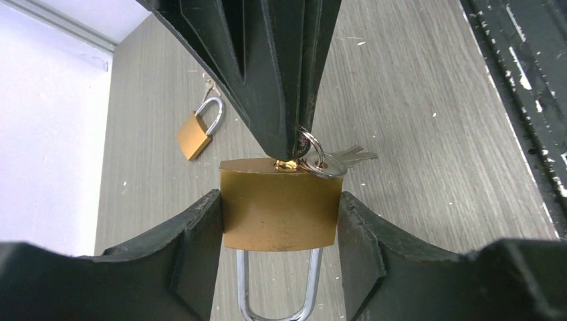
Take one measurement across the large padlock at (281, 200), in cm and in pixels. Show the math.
Physical size ≈ 3.9 cm
Endpoints: (281, 166), (281, 251)
Size in the image = 251 − 166 = 85 px
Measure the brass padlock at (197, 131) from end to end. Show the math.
Physical size ≈ 10.0 cm
Endpoints: (182, 151), (222, 100)
Size in the image = √((222 − 182)² + (151 − 100)²) = 65 px
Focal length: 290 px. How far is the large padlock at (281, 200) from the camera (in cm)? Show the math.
Depth = focal length × physical size ÷ size in the image = 290 × 3.9 ÷ 85 = 13.3 cm
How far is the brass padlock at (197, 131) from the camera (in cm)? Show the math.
Depth = focal length × physical size ÷ size in the image = 290 × 10.0 ÷ 65 = 44.6 cm
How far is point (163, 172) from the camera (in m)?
0.492
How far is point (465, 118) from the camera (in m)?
0.247
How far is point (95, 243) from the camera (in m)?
0.584
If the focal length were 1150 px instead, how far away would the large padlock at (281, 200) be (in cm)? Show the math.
Depth = focal length × physical size ÷ size in the image = 1150 × 3.9 ÷ 85 = 52.8 cm
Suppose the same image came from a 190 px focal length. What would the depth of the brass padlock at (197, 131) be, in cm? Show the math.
Depth = focal length × physical size ÷ size in the image = 190 × 10.0 ÷ 65 = 29.2 cm
